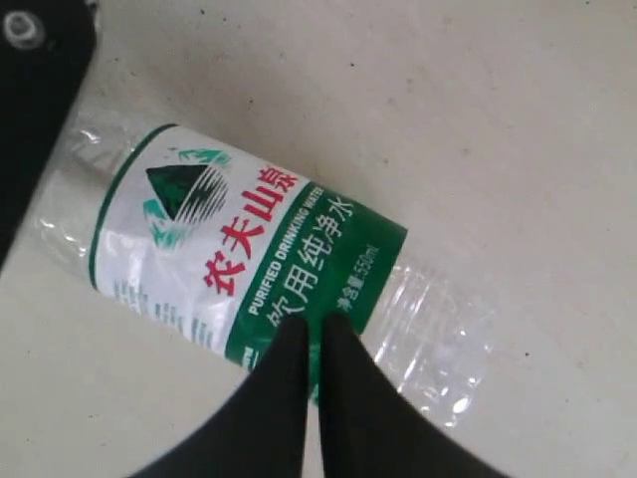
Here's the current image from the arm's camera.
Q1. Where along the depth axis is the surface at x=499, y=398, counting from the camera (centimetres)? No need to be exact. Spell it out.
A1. Twenty-one centimetres

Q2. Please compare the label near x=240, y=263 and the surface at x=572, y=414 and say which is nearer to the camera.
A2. The label near x=240, y=263

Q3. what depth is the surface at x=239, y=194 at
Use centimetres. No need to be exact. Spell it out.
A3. Seventeen centimetres

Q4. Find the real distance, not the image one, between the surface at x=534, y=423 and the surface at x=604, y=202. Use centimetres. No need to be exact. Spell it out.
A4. Nine centimetres

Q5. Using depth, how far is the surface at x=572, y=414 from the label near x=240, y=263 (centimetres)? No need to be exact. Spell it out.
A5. Fifteen centimetres

